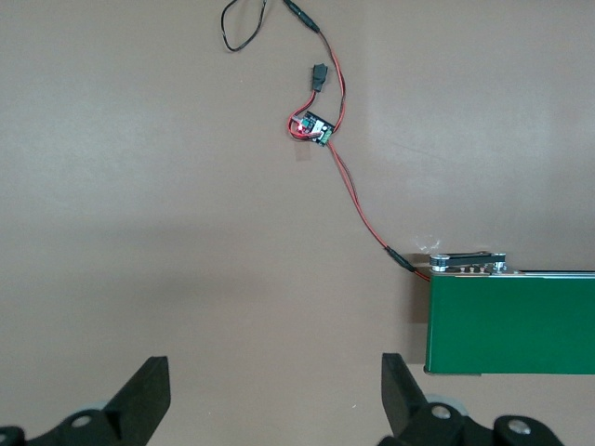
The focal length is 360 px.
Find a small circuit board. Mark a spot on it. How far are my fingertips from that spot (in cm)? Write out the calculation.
Where the fingertips would meet: pixel (277, 363), depth: about 16.4 cm
Small circuit board: pixel (312, 124), depth: about 54.1 cm
Ahead = object depth - fingertip depth = 54.1 - 16.4 = 37.7 cm
Right of the fingertips: about 2.9 cm
Down from the fingertips: about -21.6 cm
Straight-line distance = sqrt(ahead^2 + right^2 + down^2) = sqrt(37.7^2 + 2.9^2 + (-21.6)^2) = 43.5 cm
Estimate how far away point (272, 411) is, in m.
0.62
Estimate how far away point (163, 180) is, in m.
0.56
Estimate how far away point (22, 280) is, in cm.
58.7
